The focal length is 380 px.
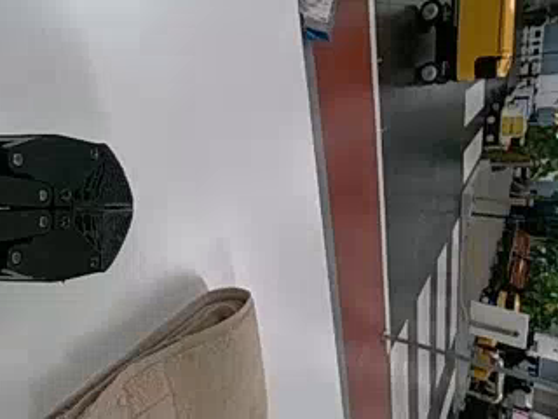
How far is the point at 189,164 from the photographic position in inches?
12.61

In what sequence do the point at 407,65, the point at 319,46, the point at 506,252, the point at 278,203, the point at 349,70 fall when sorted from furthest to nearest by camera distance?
the point at 506,252
the point at 407,65
the point at 349,70
the point at 319,46
the point at 278,203

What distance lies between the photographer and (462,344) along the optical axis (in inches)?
277.49

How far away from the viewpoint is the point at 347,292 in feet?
9.309

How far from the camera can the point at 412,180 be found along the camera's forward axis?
3.904m

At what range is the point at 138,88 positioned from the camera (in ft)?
0.892

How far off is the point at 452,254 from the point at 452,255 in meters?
0.031

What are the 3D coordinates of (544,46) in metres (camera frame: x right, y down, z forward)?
(7.806, -4.804, 11.427)

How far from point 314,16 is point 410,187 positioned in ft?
7.998

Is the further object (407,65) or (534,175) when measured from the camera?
(534,175)

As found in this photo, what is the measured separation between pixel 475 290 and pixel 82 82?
9.011 meters

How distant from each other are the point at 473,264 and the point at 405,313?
418.5 cm

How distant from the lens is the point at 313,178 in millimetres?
502

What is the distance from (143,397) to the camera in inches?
10.34

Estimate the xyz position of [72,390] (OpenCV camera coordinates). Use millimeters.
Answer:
(-141, 123, 248)

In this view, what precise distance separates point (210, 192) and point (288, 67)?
0.185 meters

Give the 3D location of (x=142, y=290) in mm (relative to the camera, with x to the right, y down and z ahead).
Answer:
(-108, 64, 290)

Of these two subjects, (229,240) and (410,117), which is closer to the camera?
(229,240)

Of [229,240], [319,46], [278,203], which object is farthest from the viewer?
[319,46]

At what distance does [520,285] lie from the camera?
9.983 meters

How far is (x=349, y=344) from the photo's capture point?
2943 mm

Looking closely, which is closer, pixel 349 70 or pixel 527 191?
pixel 349 70

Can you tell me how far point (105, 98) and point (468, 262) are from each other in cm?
767.9
